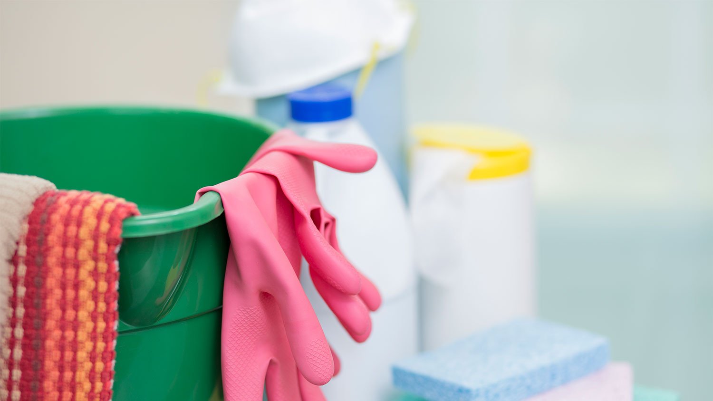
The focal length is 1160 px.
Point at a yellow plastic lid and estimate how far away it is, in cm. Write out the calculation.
Location: (480, 144)
Edge pixels: (415, 128), (529, 162)
Apparent size = sqrt((529 - 415)**2 + (162 - 128)**2) = 119 px
Real size ~ 9.6 cm
Depth = focal length * real size / apparent size = 1160 * 9.6 / 119 = 93.6 cm
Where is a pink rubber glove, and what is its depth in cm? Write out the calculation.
Location: (322, 223)
Edge pixels: (287, 130), (361, 341)
Apparent size = sqrt((361 - 287)**2 + (341 - 130)**2) = 224 px
Real size ~ 13.3 cm
Depth = focal length * real size / apparent size = 1160 * 13.3 / 224 = 68.9 cm
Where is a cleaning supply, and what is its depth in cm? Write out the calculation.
Location: (472, 229)
Edge pixels: (470, 127), (472, 332)
Apparent size = sqrt((472 - 470)**2 + (332 - 127)**2) = 205 px
Real size ~ 16.3 cm
Depth = focal length * real size / apparent size = 1160 * 16.3 / 205 = 92.2 cm
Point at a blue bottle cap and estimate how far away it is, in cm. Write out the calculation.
Location: (321, 104)
Edge pixels: (289, 107), (351, 100)
Apparent size = sqrt((351 - 289)**2 + (107 - 100)**2) = 62 px
Real size ~ 4.4 cm
Depth = focal length * real size / apparent size = 1160 * 4.4 / 62 = 82.3 cm
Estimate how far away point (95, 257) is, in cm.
60.5
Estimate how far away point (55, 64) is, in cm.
100.4
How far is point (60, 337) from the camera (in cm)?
61.0
